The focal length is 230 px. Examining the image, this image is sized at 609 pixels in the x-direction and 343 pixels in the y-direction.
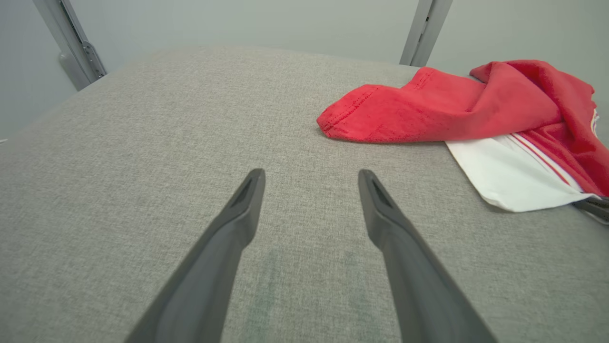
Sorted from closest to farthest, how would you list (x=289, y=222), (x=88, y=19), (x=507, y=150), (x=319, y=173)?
(x=289, y=222) → (x=319, y=173) → (x=507, y=150) → (x=88, y=19)

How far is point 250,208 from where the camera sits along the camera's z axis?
83 millimetres

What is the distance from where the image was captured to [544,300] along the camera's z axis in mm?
132

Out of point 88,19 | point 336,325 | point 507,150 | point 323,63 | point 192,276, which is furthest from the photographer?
point 88,19

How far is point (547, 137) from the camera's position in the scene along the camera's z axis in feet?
0.72

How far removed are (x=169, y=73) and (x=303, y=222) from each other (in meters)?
0.28

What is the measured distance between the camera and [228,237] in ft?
0.24

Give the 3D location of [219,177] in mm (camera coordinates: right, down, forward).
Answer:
(-67, 12, 178)

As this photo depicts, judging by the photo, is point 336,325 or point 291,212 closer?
point 336,325

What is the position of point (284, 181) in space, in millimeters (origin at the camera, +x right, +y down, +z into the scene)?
(-17, 15, 179)

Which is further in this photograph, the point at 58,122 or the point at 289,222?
the point at 58,122

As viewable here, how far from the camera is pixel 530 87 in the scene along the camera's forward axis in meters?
0.23

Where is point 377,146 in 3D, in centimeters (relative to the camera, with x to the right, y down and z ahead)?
(6.5, -1.5, 21.3)

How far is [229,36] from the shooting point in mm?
645

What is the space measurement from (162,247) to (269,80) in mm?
220

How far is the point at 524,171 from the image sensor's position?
0.20m

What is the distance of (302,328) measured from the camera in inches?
4.71

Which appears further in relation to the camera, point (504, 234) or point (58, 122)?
point (58, 122)

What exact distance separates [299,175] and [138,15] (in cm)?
76.9

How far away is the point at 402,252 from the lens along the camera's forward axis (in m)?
0.07

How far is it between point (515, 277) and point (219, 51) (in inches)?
16.86

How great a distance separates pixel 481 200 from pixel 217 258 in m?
0.20
